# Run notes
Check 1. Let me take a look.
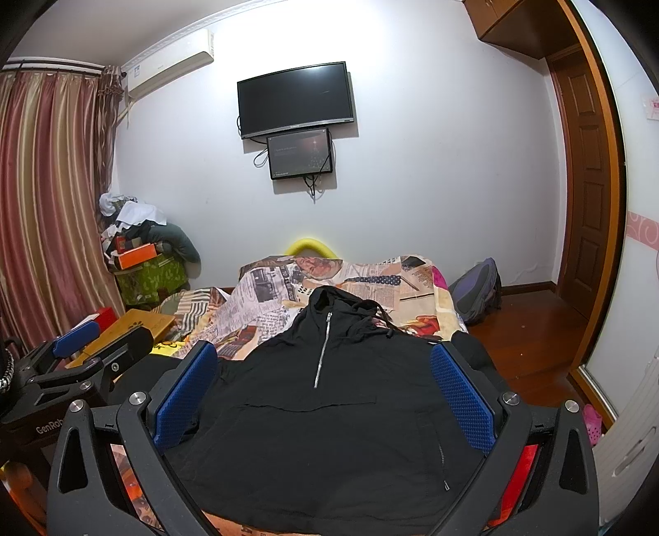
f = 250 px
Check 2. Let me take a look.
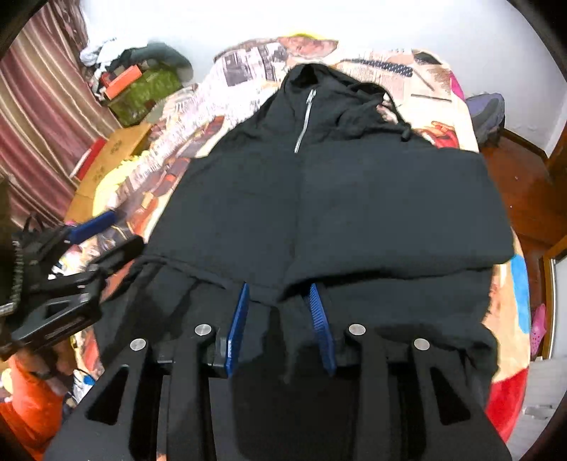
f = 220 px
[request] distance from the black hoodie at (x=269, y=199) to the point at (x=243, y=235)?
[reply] 0.05 m
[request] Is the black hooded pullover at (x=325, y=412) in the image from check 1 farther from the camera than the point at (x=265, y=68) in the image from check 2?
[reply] no
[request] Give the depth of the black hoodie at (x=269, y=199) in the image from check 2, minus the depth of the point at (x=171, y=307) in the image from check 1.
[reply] -0.90 m
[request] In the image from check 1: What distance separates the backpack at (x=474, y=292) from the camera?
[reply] 1.37 m
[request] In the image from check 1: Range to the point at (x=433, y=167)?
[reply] 1.41 m
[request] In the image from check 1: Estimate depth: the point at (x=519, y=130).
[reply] 1.20 m
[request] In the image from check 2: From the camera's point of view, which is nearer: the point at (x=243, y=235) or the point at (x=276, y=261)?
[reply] the point at (x=276, y=261)
